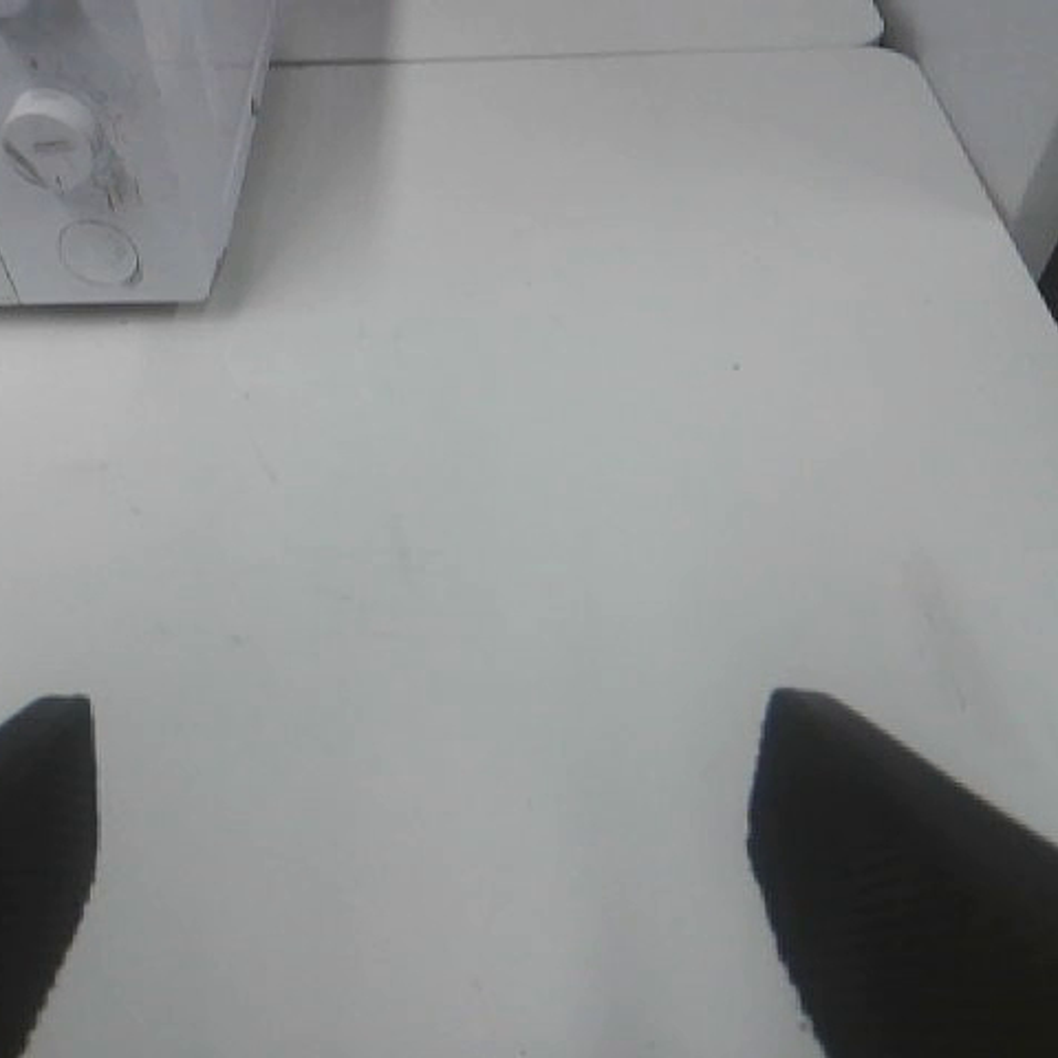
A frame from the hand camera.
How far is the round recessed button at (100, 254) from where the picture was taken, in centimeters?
50.9

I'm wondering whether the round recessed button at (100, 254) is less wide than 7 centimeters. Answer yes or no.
yes

